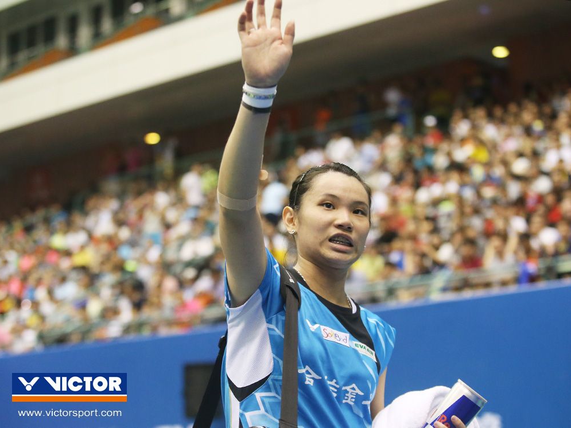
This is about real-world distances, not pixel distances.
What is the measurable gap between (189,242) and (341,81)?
17.8 ft

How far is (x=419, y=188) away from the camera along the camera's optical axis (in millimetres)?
9953

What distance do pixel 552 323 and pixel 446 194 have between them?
3166 mm

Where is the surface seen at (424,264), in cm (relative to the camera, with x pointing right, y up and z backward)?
(138, -50, -842)

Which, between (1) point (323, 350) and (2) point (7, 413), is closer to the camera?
(1) point (323, 350)

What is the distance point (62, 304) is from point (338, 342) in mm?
10610

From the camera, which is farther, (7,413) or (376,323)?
(7,413)

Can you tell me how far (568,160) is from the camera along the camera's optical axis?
28.1ft

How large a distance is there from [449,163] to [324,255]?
24.8ft

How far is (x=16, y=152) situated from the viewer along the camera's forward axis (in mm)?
20612

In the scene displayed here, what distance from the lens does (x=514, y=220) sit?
8.18 meters

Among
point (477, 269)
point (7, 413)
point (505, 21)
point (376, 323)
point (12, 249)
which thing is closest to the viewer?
point (376, 323)

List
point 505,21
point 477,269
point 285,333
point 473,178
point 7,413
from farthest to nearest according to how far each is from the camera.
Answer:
point 505,21
point 473,178
point 477,269
point 7,413
point 285,333

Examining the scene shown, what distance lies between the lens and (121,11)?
1902 cm

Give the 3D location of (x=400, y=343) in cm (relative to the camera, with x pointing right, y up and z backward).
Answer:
(96, -108, -711)

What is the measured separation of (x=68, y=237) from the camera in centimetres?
1526

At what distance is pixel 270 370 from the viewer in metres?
2.49

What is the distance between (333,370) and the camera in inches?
101

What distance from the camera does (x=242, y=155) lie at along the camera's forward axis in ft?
7.61

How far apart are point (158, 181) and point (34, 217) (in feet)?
11.9

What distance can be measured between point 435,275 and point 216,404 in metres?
5.47

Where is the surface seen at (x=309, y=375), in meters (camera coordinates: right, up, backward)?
(0.07, -0.48, -2.51)
